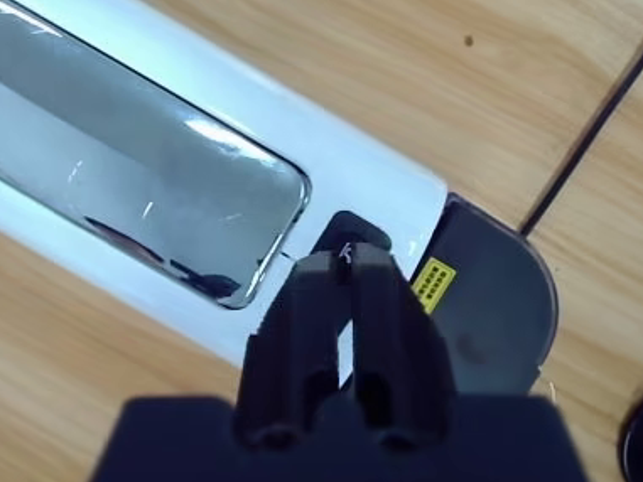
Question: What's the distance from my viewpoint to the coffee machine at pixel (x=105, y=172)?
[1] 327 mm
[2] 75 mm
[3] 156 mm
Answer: 3

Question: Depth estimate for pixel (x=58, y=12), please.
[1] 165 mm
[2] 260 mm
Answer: 1

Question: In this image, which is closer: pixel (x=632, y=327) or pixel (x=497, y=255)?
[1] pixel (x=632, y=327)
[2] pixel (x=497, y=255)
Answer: 2

